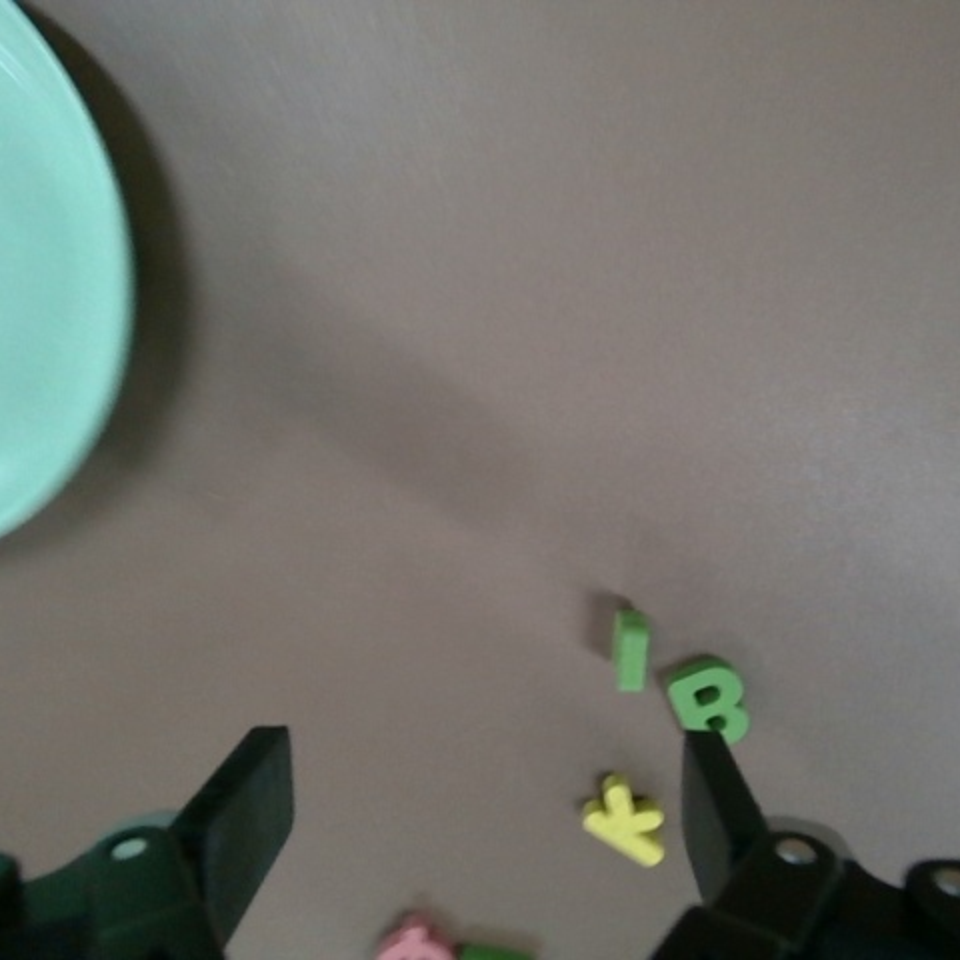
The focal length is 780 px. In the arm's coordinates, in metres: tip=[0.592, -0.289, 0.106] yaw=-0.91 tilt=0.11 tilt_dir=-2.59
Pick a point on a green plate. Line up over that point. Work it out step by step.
Green plate: pixel (11, 255)
Where the gripper would land: (509, 599)
Offset right in the image ≈ -0.158 m
Offset up in the image ≈ 0.121 m
Image right, in the arm's axes = (cos(yaw), sin(yaw)) = (cos(-0.91), sin(-0.91)) = (0.614, -0.790)
Image up, in the arm's axes = (-sin(yaw), cos(yaw)) = (0.790, 0.614)
Move = offset right * image right + offset up * image up = -0.158 * (0.614, -0.790) + 0.121 * (0.790, 0.614) = (-0.001, 0.199) m
Goal = tip + move = (0.592, -0.289) + (-0.001, 0.199) = (0.591, -0.090) m
Distance to move = sqrt((-0.001)^2 + 0.199^2) = 0.199 m
Lined up already (within 0.02 m)? 0.199 >= 0.02, so no
